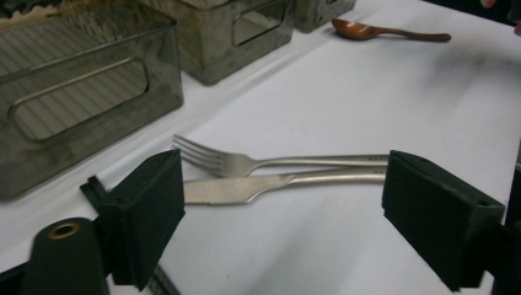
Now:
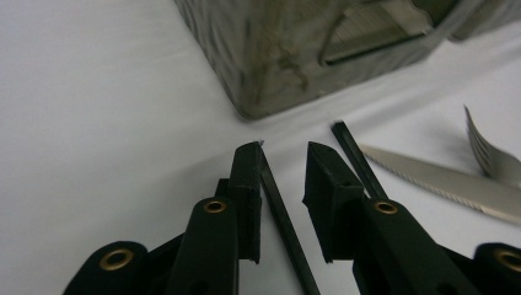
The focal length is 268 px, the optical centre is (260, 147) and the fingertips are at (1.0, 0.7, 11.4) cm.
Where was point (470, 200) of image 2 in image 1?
[201, 199]
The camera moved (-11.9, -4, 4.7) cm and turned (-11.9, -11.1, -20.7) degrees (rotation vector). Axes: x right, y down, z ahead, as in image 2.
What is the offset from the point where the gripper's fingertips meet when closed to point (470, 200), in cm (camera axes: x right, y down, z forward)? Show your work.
Match in image 1: (201, 199)
Lens distortion: small
Without the rotation = (201, 199) rotated by (11.9, 11.1, 20.7) degrees = (249, 129)
Disparity in x = 249 - 470 = -221 px
Pixels from centre = 249 - 260 = -11 px
Depth = (focal length · move right - pixels from centre · move ahead) / disparity = (268 · (-11.9) - (-11) · 4.7) / (-221) = (-3189.2 - (-51.7)) / (-221) = -3137.5 / (-221) = 14.2 cm
Right of the camera = (x - centre x) · depth / focal length = (470 - 260) · 14.2 / 268 = 11.1 cm
Down from the camera = (y - centre y) · depth / focal length = (200 - 147) · 14.2 / 268 = 2.8 cm
From the fingertips = (right, down, depth) - fingertips = (11.1, 2.8, 14.2) - (1.0, 0.7, 11.4) = (10.1, 2.1, 2.8) cm
Between the fingers? no
